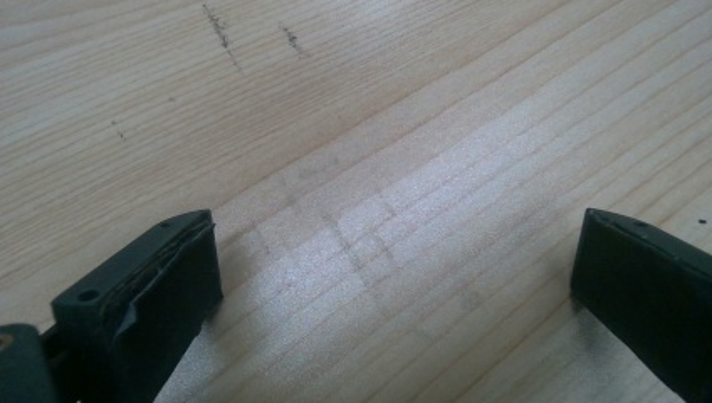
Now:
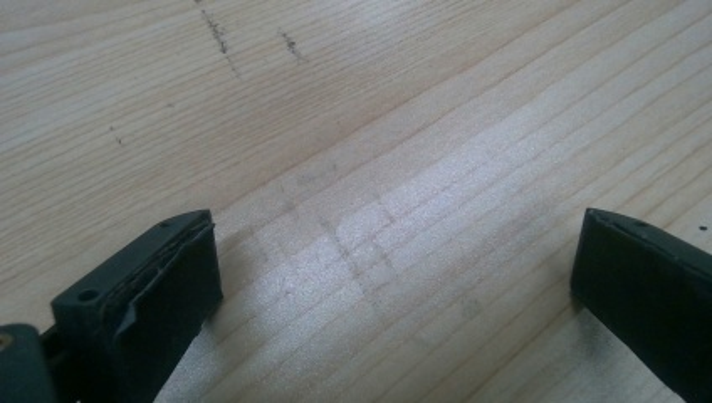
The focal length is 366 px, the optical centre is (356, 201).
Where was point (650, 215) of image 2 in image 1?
[650, 209]
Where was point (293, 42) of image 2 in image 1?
[294, 37]
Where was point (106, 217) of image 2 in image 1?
[109, 210]
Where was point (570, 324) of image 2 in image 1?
[569, 320]
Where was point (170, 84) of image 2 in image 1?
[172, 79]
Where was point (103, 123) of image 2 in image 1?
[105, 117]
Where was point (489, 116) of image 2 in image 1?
[490, 110]
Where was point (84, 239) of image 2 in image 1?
[87, 232]
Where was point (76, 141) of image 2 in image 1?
[78, 135]
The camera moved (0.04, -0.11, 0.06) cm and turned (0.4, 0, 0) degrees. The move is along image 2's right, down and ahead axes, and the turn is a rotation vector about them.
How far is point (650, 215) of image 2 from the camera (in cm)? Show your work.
Same point in image 1: (650, 209)
Lens distortion: small
With the camera's turn undone = (650, 209) rotated by (-0.4, 0, 0) degrees = (650, 212)
Shift in y = 212 - 215 = -3 px, too small to triangulate
Depth ~ 10.5 cm
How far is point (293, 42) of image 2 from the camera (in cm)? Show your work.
Same point in image 1: (294, 37)
Lens distortion: small
With the camera's turn undone = (294, 37) rotated by (-0.4, 0, 0) degrees = (294, 40)
Shift in y = 40 - 42 = -2 px, too small to triangulate
Depth ~ 12.8 cm
